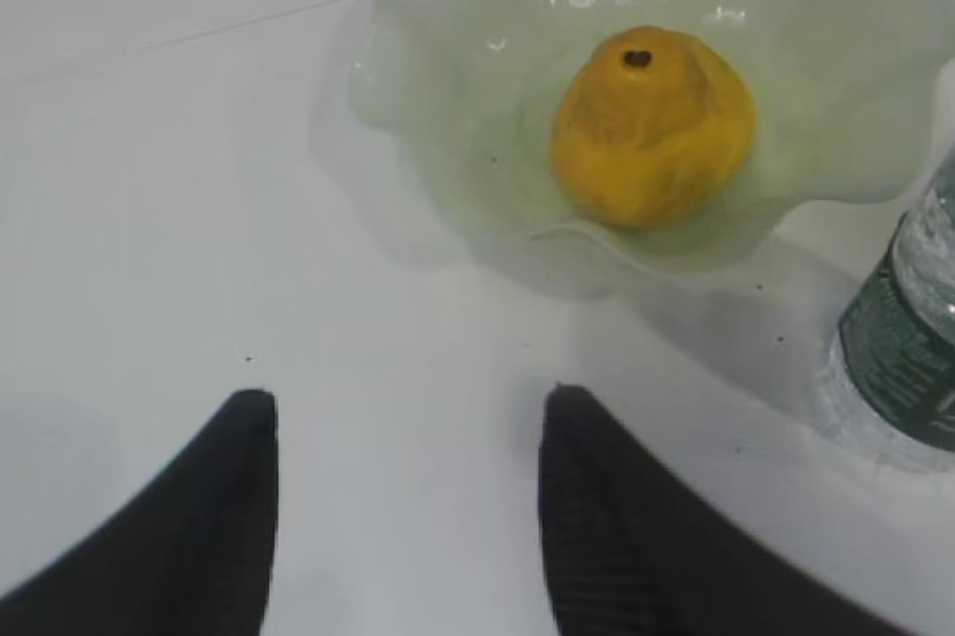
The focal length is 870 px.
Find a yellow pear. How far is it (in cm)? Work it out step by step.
Position in the image: (654, 126)
Endpoints: (585, 211), (712, 52)
Size in the image = √((712 − 585)² + (211 − 52)²) = 203 px
True size ≈ 7.2 cm
Depth = focal length × true size / size in the image = 870 × 7.2 / 203 = 30.9 cm
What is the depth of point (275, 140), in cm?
40.6
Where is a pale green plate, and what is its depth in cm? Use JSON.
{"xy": [426, 2], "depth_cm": 37.8}
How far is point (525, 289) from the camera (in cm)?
34.1
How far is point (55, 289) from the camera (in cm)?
37.8
